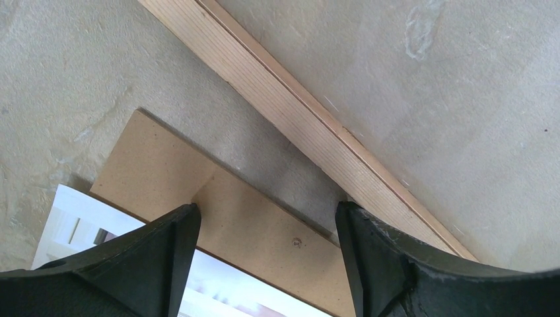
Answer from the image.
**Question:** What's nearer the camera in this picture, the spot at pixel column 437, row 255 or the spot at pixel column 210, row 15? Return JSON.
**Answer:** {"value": "spot at pixel column 437, row 255"}

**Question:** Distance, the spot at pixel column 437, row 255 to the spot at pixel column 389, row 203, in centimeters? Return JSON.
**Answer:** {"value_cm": 6.3}

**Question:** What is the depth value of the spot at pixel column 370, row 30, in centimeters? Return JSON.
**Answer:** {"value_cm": 12.2}

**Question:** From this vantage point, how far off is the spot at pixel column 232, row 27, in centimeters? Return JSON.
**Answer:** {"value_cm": 11.7}

